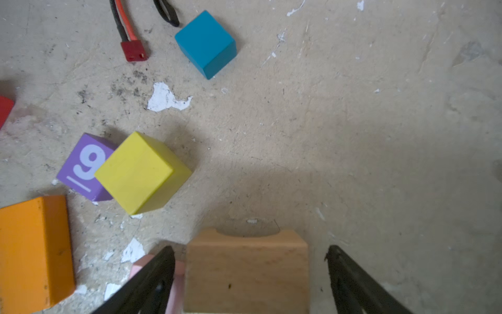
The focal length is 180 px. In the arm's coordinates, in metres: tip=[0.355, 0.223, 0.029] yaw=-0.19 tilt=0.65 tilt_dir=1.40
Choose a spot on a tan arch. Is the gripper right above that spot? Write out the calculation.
Tan arch: at (246, 274)
Going straight down, the gripper lands at: (248, 257)
Error right in the image ≈ -0.001 m
Error up in the image ≈ -0.001 m
Image right, in the arm's axes = (cos(yaw), sin(yaw)) = (cos(-0.19), sin(-0.19)) = (0.982, -0.189)
Image up, in the arm's axes = (-sin(yaw), cos(yaw)) = (0.189, 0.982)
Move = error right * image right + error up * image up = -0.001 * (0.982, -0.189) + (-0.001) * (0.189, 0.982) = (-0.001, -0.001) m
Goal = tip + move = (0.355, 0.223) + (-0.001, -0.001) = (0.354, 0.222) m
Distance to move = sqrt((-0.001)^2 + (-0.001)^2) = 0.001 m
Lined up (within 0.02 m)? 0.001 < 0.02, so yes
